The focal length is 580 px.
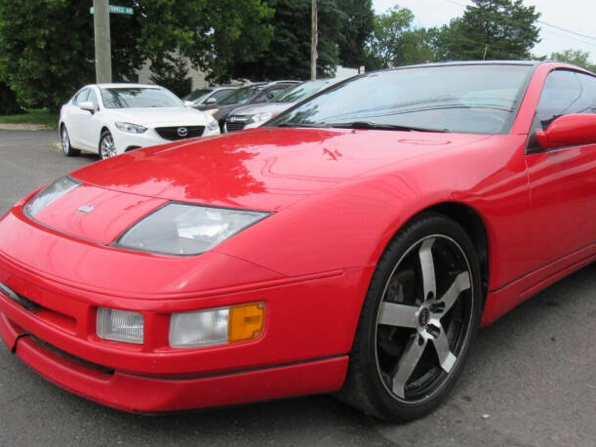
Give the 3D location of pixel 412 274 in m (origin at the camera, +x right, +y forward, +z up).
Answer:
(0.41, 2.07, -0.18)

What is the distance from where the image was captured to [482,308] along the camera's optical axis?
2336 millimetres

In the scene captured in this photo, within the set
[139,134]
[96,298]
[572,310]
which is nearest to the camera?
[96,298]

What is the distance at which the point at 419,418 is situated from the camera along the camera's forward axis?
205 centimetres

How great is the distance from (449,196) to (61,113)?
1064 centimetres

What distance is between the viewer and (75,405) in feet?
6.84

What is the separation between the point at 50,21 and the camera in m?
18.9

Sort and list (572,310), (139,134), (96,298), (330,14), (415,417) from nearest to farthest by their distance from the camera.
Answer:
1. (96,298)
2. (415,417)
3. (572,310)
4. (139,134)
5. (330,14)

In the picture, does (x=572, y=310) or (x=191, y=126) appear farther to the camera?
(x=191, y=126)

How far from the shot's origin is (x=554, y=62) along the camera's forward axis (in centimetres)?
307

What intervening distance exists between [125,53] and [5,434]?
23.1 metres

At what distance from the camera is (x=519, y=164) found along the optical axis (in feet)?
7.93

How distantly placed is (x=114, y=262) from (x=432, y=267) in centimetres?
109

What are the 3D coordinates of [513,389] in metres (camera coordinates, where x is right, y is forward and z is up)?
(0.86, 2.27, -0.66)

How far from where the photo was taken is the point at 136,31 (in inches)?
875

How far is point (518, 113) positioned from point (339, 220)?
1275 mm

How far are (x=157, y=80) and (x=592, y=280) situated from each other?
31.0 m

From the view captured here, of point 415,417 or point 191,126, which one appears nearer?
point 415,417

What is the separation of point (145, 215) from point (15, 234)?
0.59 meters

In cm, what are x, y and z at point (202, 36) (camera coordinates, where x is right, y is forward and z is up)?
(-371, 2252, 727)

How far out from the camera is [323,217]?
1787mm

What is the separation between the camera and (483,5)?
2245 inches
